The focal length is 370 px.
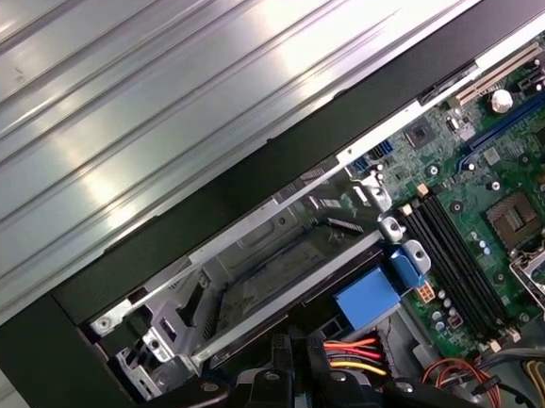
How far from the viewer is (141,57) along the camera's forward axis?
0.322 m

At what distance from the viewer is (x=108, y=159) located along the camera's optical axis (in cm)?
32.3

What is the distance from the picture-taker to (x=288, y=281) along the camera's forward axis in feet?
0.727

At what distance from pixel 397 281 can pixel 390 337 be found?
18.9cm

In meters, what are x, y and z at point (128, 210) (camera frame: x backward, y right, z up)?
(-0.326, -0.126, -0.006)

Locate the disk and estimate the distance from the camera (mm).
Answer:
(273, 278), 250 mm

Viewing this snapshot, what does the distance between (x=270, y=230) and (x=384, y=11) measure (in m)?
0.222

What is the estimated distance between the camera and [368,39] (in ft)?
1.097

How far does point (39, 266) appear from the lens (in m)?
0.322

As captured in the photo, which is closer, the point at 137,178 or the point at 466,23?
the point at 466,23

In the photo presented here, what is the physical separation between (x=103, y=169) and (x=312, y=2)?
23.5 cm

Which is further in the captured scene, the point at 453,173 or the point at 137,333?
the point at 453,173

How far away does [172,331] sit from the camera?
18.4 centimetres

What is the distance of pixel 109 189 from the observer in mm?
324

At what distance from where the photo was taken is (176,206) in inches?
6.03

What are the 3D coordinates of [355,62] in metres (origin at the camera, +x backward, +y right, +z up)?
(-0.334, 0.075, 0.127)

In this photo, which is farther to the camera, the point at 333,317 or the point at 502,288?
the point at 502,288

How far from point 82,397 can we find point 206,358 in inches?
2.11
